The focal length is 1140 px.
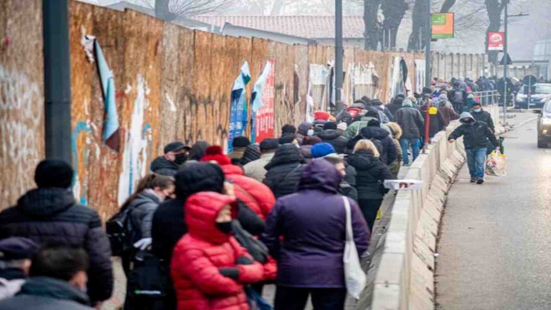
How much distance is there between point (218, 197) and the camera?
20.6 feet

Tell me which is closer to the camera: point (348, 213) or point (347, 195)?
point (348, 213)

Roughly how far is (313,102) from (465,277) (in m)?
11.8

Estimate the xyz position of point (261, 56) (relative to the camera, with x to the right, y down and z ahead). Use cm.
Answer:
(-22, -160, 1848)

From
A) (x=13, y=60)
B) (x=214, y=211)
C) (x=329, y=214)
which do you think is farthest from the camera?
(x=13, y=60)

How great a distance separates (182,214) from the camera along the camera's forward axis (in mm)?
6812

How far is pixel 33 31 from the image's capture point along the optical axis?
918 centimetres

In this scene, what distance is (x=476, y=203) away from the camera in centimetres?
1977

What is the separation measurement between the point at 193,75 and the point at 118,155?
326 cm

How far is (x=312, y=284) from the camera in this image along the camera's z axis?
7.36 metres

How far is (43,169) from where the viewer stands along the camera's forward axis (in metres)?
6.38

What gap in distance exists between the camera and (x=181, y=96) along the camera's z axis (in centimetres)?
1365

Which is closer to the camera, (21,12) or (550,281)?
(21,12)

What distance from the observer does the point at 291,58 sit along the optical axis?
21453 mm

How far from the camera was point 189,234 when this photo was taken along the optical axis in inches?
250

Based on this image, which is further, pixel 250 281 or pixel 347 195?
pixel 347 195

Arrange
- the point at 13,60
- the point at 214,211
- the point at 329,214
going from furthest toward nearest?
1. the point at 13,60
2. the point at 329,214
3. the point at 214,211

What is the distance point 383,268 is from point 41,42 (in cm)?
332

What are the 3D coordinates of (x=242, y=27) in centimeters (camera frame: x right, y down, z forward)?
(-178, -683, 6138)

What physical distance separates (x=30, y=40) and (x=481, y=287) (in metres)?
5.57

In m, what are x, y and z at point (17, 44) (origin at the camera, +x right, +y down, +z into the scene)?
(-2.01, -0.87, 8.94)

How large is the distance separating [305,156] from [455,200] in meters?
8.67

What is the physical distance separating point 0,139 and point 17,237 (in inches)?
112
